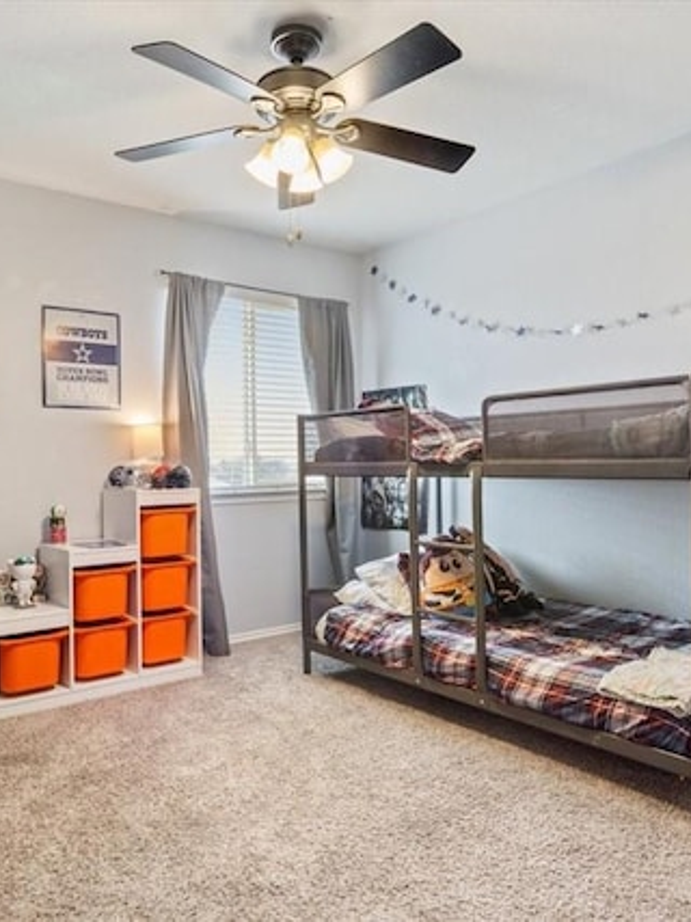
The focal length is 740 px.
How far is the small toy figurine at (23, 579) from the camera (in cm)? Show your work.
Edge pixels: (23, 556), (23, 608)
Real size ≈ 24.3 cm
Size in the image = 608 - 556 = 52 px
Depth = focal length × real size / size in the image = 740 × 24.3 / 52 = 345.8 cm
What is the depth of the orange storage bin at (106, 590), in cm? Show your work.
Edge pixels: (72, 594), (131, 594)
Real size ≈ 27.9 cm
Size in the image = 131 - 72 = 59 px
Depth = focal length × real size / size in the image = 740 × 27.9 / 59 = 349.9 cm
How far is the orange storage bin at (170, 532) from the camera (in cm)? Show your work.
Edge pixels: (139, 532), (193, 532)
Real size ≈ 26.9 cm
Size in the image = 193 - 139 = 54 px
Depth = focal length × real size / size in the image = 740 × 26.9 / 54 = 368.6 cm
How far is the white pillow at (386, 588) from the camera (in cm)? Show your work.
Edge pixels: (384, 557), (406, 614)
Real size ≈ 31.5 cm
Size in the image = √((406 - 384)² + (614 - 557)²) = 61 px
Depth = focal length × real size / size in the image = 740 × 31.5 / 61 = 382.1 cm
